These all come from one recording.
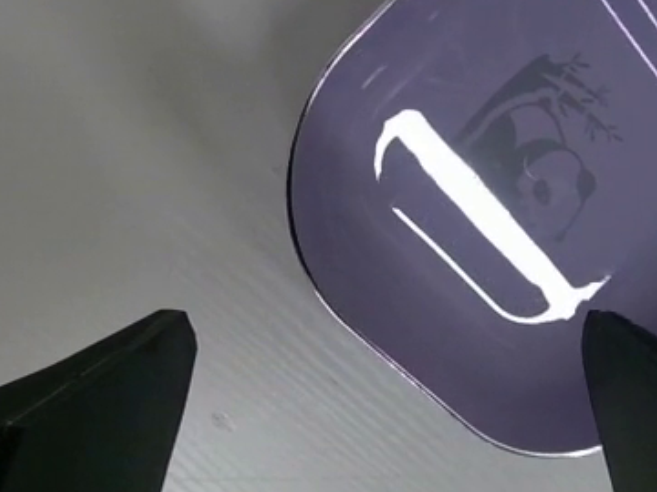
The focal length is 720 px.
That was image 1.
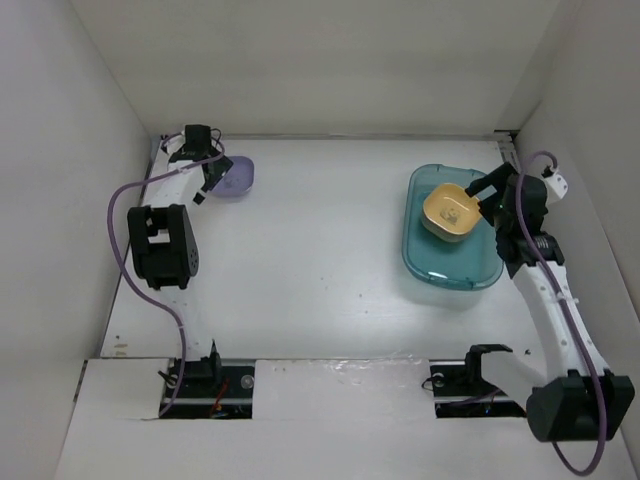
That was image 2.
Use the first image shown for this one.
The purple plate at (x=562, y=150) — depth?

Approx. 20.7 cm

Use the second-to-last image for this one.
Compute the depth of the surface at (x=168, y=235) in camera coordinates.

Approx. 19.7 cm

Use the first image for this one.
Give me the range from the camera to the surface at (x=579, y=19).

Approx. 19.4 cm

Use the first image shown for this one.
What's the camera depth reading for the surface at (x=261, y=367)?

Approx. 21.2 cm

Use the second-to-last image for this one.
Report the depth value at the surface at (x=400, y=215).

Approx. 20.3 cm

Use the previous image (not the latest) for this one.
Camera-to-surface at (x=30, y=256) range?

Approx. 19.3 cm

